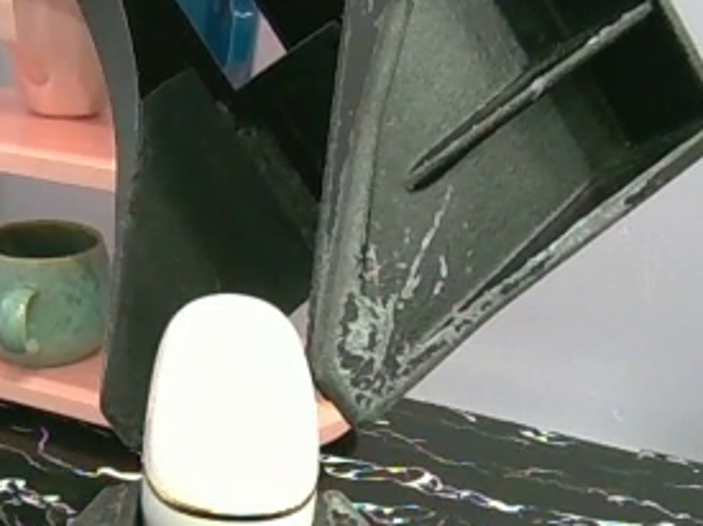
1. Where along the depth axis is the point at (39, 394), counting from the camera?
Its depth is about 67.8 cm.
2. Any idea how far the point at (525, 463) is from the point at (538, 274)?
Straight line: 57.7 cm.
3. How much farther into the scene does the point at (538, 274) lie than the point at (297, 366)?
Roughly 2.8 cm.
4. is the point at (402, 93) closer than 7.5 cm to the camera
no
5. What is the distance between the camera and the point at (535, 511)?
65.2 cm, roughly.
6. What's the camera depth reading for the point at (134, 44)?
It's roughly 22.5 cm from the lens.
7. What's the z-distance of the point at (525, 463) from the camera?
It's roughly 71.3 cm from the lens.
